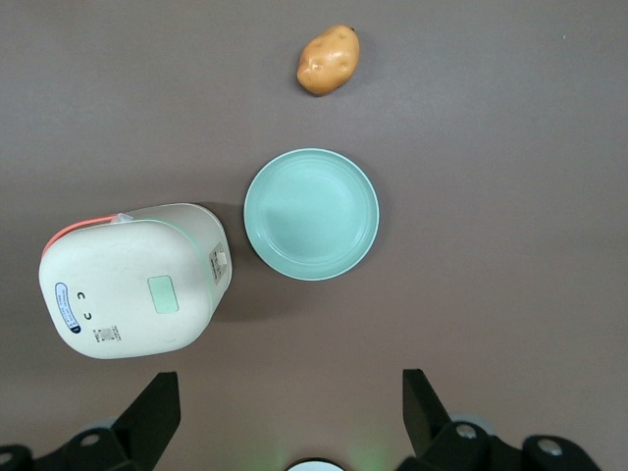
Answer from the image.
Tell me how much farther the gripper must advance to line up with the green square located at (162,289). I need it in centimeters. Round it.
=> In the pointing direction, the distance still to close between the jaws and the green square located at (162,289) is 26cm.
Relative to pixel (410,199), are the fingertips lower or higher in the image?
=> In the image, the fingertips appear lower than pixel (410,199).
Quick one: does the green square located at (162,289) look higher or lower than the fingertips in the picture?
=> The green square located at (162,289) is higher in the picture.
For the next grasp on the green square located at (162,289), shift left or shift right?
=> To grasp the green square located at (162,289), the jaws have to slide left.
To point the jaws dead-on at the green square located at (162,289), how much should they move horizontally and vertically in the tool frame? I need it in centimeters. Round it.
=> Aligning the claw with the green square located at (162,289) in gripper coordinates takes 16cm to the left and 4cm down.
